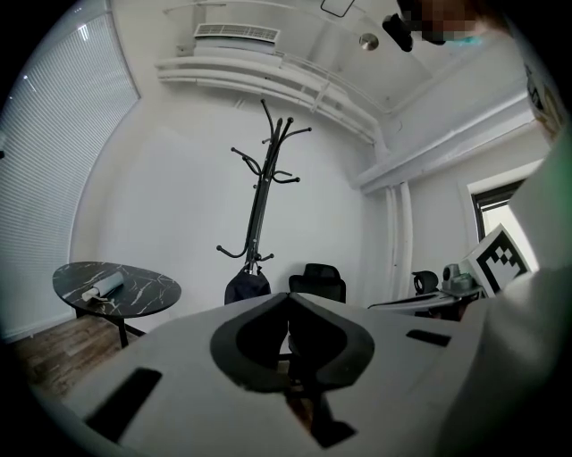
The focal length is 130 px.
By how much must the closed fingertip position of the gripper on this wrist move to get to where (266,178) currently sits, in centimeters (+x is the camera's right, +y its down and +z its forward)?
(-8.7, -24.7, 40.7)

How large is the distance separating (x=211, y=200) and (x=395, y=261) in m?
1.831

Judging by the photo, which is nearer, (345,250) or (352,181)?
(345,250)

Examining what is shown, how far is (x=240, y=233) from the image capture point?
3.582 ft

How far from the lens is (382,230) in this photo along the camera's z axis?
145.5cm

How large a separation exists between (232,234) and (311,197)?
2.754 ft

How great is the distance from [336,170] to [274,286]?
1.474 m

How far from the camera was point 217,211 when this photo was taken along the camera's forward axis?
106.5 centimetres

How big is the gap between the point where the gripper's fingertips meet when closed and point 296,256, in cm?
112.1

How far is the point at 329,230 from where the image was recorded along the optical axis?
1.364m

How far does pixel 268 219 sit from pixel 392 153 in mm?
1378

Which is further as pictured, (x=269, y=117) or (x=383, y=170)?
(x=383, y=170)

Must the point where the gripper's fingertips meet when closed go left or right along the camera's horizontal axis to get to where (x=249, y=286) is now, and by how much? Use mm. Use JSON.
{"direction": "left", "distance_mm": 113}

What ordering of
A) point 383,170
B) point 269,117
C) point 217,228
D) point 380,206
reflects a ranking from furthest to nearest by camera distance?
point 380,206
point 383,170
point 217,228
point 269,117

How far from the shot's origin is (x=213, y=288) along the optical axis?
3.123 feet

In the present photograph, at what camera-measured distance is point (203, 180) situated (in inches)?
41.90

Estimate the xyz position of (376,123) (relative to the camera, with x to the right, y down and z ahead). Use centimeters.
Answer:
(113.8, -131.7, 126.4)

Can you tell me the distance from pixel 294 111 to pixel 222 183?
1.457 meters

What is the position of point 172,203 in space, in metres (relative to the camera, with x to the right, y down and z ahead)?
(-0.979, -0.210, 0.953)

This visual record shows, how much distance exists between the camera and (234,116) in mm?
1269

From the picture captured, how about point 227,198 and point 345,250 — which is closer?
point 227,198

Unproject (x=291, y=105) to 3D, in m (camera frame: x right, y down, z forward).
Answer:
(0.074, -1.744, 1.540)

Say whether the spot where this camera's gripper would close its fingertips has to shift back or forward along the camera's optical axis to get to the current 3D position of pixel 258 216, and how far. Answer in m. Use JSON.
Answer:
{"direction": "forward", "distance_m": 0.386}

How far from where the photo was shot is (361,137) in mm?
1536

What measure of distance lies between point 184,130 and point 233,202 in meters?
1.050

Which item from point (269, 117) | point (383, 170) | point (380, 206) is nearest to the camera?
point (269, 117)

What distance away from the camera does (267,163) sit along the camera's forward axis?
0.529 m
